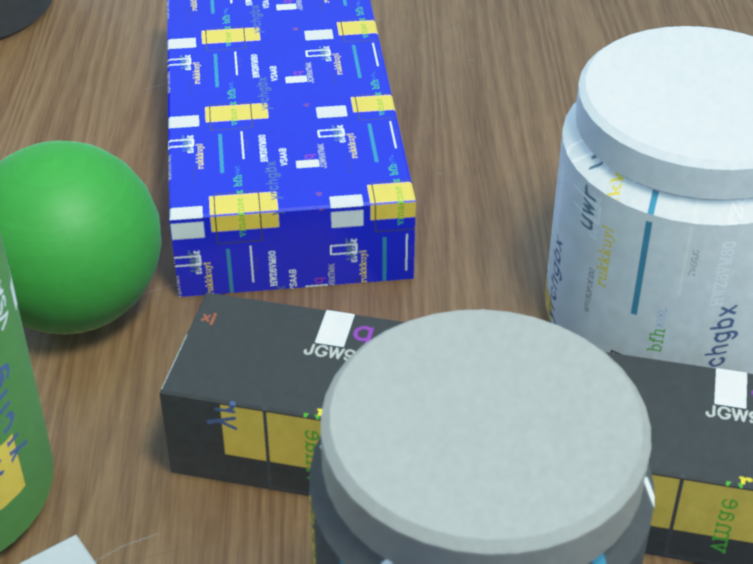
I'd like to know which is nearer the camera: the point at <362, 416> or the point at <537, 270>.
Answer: The point at <362, 416>.
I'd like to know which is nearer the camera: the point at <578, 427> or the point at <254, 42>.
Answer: The point at <578, 427>.
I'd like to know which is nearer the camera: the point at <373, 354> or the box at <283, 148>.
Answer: The point at <373, 354>.
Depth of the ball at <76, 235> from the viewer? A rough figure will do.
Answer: 45 cm.
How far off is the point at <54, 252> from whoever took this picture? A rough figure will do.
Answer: 45 cm.
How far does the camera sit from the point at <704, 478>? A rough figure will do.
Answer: 39 cm.
